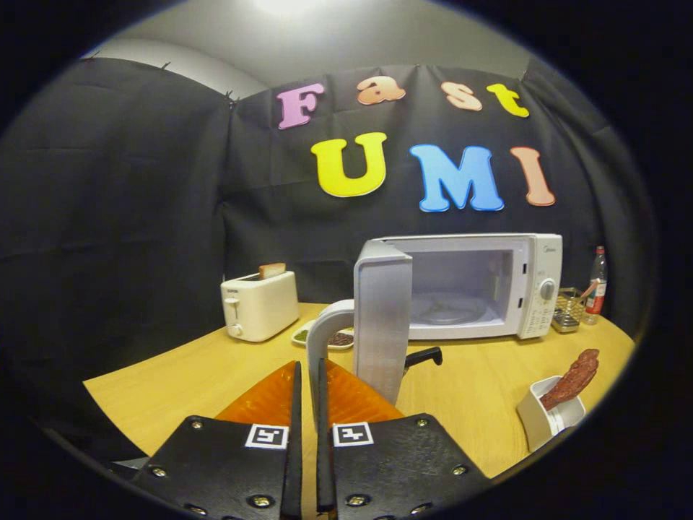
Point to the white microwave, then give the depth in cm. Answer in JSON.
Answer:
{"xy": [514, 286], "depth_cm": 37.7}

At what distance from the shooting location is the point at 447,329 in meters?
0.430

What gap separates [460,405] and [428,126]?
3.341ft

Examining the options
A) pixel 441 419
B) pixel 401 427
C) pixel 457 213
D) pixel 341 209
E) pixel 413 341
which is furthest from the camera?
pixel 341 209

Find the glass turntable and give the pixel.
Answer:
(447,309)

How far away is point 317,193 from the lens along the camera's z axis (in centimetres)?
90.8

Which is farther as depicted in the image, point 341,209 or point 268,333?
point 341,209

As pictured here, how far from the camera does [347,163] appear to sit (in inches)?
34.52

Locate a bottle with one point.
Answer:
(598, 282)

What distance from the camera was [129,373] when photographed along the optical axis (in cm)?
27.9

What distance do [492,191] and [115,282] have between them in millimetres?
1362

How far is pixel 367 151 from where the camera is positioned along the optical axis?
0.852 m

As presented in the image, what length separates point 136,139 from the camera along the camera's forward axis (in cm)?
50.8

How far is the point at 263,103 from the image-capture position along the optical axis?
968 millimetres

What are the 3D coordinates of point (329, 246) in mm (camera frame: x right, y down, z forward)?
(-64, -59, 901)

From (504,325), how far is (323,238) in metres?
0.707

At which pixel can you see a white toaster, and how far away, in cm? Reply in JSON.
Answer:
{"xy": [258, 307], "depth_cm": 49.7}

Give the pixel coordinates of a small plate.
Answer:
(337, 339)

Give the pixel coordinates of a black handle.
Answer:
[424,357]

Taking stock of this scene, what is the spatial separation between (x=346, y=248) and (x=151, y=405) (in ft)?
2.655

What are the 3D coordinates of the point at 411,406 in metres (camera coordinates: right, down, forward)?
(0.100, 0.227, 0.257)

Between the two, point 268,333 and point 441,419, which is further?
point 268,333

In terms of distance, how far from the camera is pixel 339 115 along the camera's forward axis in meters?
0.885
